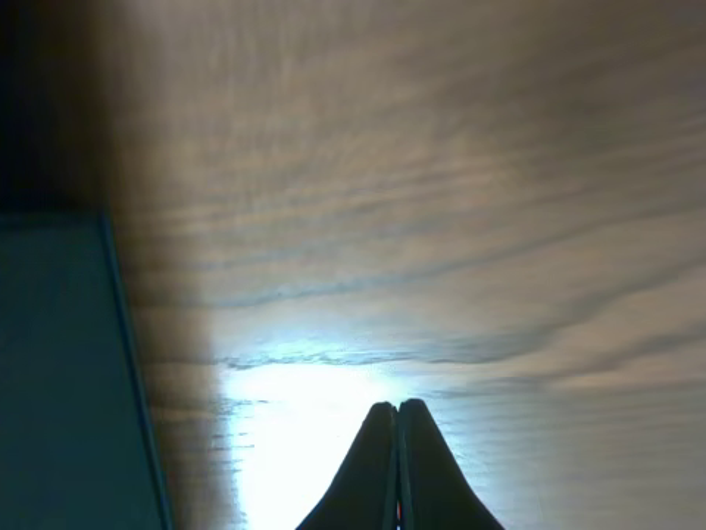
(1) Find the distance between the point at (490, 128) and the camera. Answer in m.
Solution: Approximately 0.17m.
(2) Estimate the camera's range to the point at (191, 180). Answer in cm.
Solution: Approximately 19cm.
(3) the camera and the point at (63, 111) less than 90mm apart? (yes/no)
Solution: No.
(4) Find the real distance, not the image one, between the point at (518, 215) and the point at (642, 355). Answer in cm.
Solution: Approximately 7cm.
